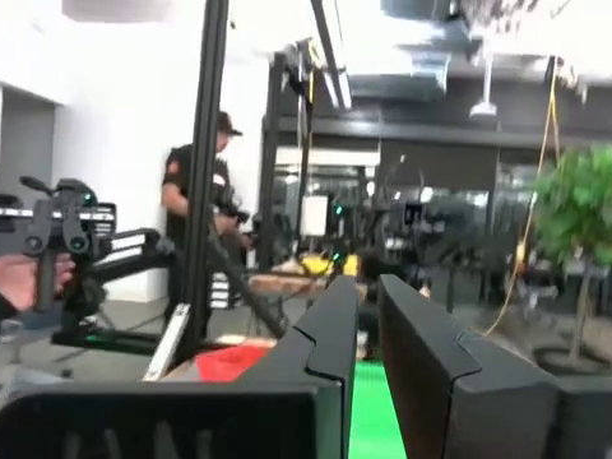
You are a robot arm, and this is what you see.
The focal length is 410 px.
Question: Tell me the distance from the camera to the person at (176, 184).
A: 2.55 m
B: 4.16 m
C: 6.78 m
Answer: A

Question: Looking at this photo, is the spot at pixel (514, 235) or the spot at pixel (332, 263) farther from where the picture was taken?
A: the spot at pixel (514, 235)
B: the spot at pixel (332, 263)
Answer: A

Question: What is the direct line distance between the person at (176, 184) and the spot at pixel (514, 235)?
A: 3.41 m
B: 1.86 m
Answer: A

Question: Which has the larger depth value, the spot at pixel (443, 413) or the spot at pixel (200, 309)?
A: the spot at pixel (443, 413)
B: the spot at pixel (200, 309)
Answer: B

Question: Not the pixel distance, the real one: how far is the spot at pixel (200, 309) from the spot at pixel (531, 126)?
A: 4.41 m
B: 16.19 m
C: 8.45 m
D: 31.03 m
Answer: A

